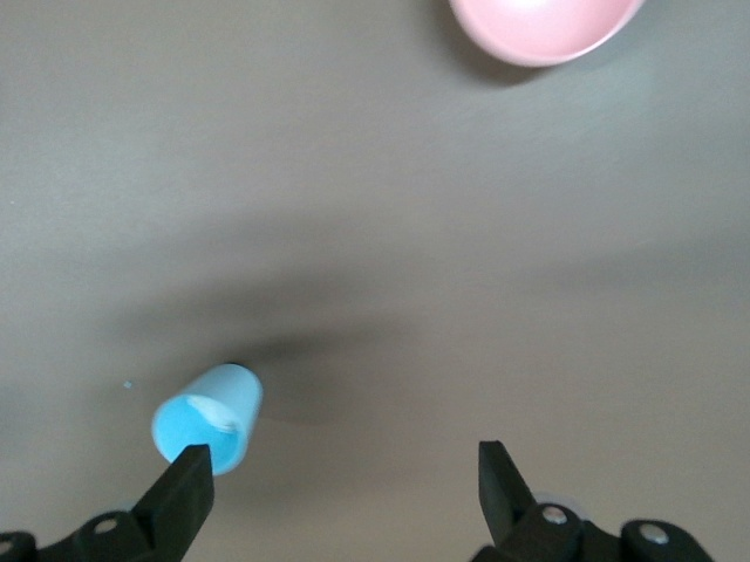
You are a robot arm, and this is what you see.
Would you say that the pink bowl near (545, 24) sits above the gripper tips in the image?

Yes.

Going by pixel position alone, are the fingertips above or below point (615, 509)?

In the picture, the fingertips are above point (615, 509).

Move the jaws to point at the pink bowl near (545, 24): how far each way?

Adjust 138 mm to the right and 232 mm up.

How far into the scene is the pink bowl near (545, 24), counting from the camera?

It's about 337 mm away.

